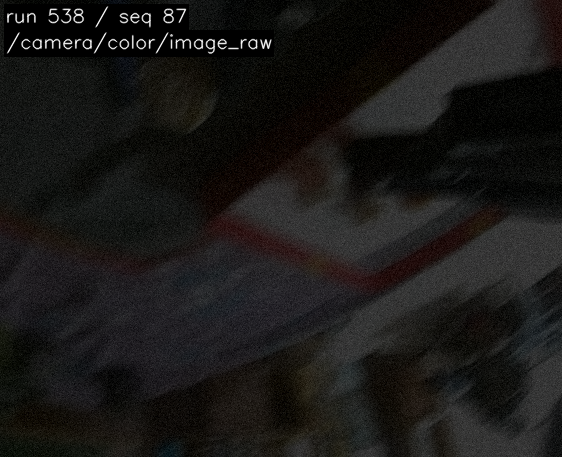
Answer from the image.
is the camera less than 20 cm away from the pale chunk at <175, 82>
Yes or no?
Yes
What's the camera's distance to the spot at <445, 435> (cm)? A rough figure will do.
Around 408 cm
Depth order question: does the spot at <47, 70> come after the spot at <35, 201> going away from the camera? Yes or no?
No
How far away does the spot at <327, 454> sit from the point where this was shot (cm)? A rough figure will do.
Around 201 cm
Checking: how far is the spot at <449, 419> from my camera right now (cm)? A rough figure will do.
Around 421 cm
